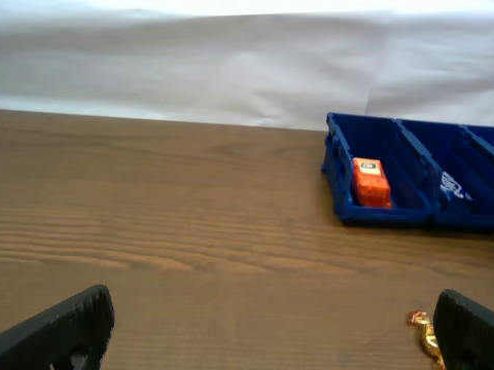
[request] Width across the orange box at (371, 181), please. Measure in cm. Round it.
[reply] 4 centimeters
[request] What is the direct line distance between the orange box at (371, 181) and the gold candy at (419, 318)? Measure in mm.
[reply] 163 millimeters
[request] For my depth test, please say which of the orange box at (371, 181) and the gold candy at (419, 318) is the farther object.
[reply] the orange box
